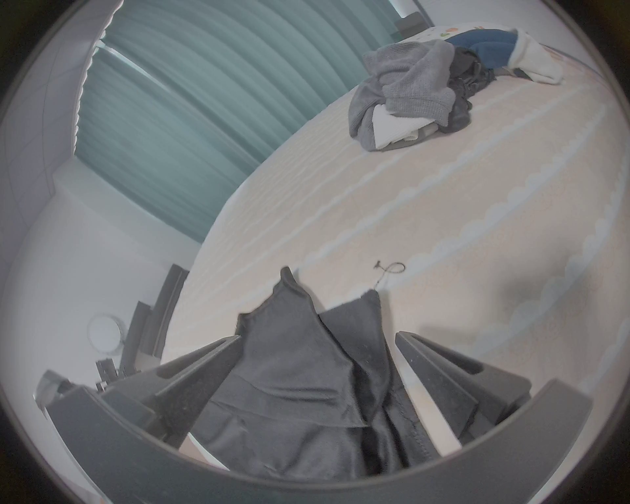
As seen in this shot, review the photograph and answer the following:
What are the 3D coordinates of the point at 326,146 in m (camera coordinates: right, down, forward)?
(0.033, -0.292, 0.426)

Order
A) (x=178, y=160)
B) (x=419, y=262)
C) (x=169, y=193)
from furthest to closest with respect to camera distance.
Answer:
(x=169, y=193), (x=178, y=160), (x=419, y=262)

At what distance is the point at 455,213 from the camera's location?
0.415 feet

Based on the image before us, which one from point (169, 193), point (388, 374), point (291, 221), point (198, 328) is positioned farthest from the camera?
point (169, 193)

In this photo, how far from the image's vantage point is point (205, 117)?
1.009 m

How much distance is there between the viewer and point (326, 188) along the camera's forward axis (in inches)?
11.71

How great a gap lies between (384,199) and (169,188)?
225.3 cm

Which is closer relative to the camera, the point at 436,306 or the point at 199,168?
the point at 436,306

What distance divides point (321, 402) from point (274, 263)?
21.5 cm

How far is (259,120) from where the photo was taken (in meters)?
1.092

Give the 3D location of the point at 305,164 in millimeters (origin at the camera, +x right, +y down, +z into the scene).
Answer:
(-27, -254, 458)

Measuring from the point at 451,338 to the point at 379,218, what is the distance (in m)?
0.138

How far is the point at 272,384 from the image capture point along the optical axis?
159 mm

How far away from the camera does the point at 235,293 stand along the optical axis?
1.132 feet

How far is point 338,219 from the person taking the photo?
23.2 cm

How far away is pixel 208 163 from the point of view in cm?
134.1

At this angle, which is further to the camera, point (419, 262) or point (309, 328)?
point (309, 328)

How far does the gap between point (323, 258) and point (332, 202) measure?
0.332ft

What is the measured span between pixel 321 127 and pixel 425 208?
0.656 metres

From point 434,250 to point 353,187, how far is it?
15.9cm

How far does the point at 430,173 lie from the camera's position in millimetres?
163

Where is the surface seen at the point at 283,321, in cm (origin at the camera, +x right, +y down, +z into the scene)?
(-3.8, 8.5, 19.8)

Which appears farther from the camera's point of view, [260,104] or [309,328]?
[260,104]
